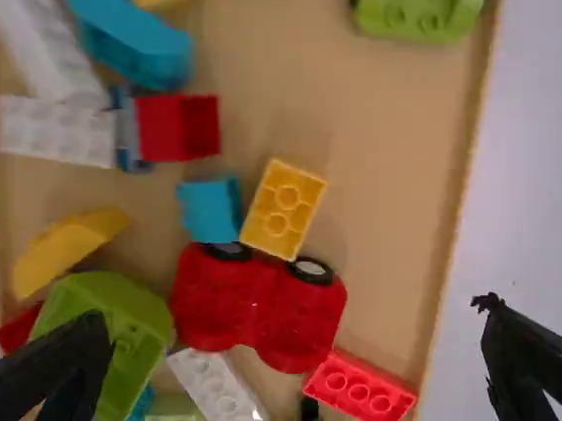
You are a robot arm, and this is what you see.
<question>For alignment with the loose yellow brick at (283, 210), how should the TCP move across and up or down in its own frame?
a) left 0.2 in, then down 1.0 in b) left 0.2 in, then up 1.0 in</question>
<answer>a</answer>
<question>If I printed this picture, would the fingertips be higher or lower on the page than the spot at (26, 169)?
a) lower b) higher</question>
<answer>a</answer>
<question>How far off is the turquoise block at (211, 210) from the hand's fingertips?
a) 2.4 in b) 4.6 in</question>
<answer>b</answer>
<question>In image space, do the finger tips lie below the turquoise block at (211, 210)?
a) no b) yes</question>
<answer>b</answer>
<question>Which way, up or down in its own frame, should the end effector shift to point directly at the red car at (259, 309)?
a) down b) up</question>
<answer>a</answer>
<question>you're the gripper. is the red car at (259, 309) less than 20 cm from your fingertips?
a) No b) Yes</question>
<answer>b</answer>
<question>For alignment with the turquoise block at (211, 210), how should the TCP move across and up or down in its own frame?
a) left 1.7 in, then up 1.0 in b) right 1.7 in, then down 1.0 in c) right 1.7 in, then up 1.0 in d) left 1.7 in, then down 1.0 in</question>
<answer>d</answer>
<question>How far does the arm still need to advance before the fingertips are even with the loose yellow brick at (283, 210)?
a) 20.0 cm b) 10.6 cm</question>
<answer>b</answer>
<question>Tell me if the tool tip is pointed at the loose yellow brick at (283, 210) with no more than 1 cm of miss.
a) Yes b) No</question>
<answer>b</answer>
